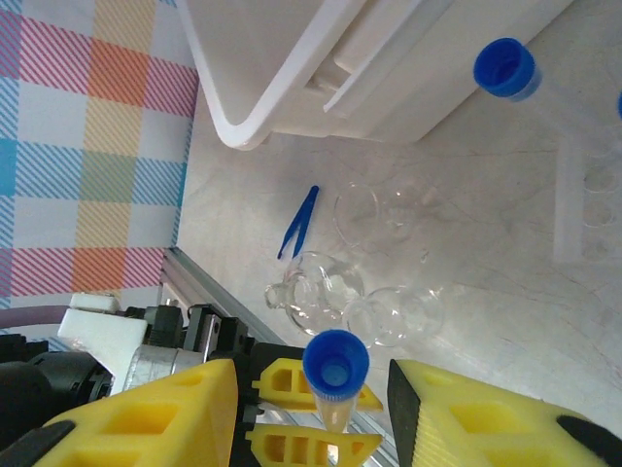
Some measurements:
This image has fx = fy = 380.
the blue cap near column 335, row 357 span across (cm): 1.5
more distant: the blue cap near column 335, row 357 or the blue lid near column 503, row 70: blue lid
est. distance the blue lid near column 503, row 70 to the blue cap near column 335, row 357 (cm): 10.0
